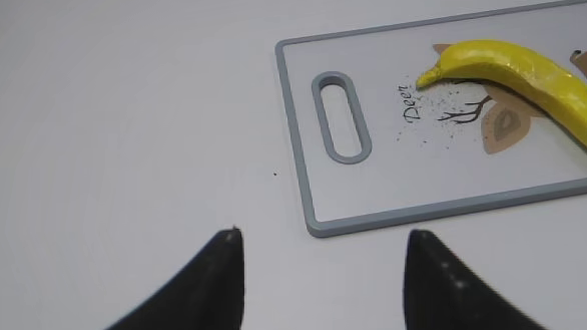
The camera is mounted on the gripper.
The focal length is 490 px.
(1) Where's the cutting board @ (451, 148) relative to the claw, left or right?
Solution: right
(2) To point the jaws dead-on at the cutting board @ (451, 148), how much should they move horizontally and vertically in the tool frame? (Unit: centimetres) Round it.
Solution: right by 11 / down by 8
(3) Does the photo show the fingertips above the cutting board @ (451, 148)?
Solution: no
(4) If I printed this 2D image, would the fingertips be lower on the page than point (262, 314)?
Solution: no
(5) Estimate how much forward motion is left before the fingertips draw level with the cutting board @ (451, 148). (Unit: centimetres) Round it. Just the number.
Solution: 28
